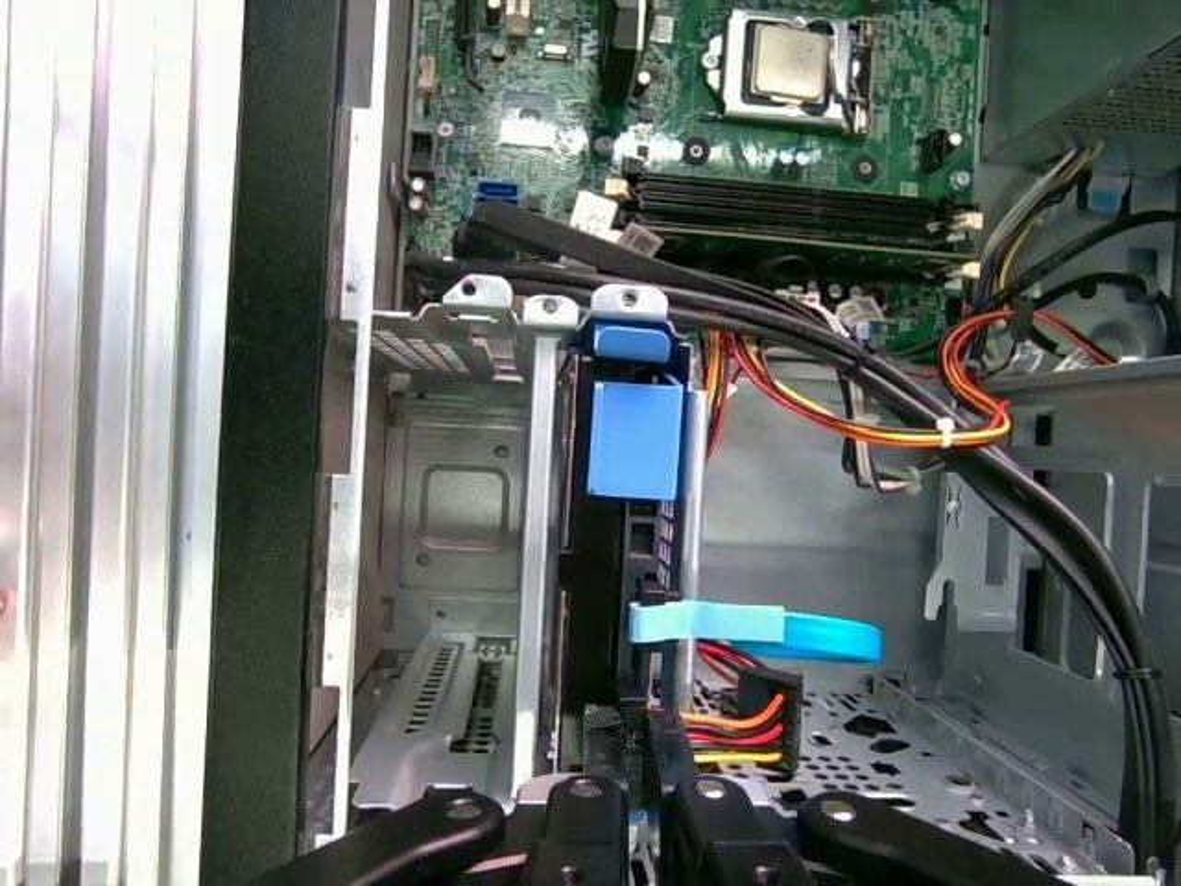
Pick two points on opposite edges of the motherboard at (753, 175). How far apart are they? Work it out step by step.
Actual size ≈ 24.3 cm
Edge pixels: (405, 175), (971, 175)
Size in the image = 971 − 405 = 566 px
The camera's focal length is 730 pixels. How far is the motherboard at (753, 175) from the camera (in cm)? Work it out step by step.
Depth = focal length × actual size / size in the image = 730 × 24.3 / 566 = 31.3 cm
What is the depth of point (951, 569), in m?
0.28
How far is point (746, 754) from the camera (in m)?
0.17
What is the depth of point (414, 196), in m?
0.29
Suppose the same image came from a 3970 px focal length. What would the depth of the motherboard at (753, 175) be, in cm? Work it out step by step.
Depth = focal length × actual size / size in the image = 3970 × 24.3 / 566 = 170.4 cm
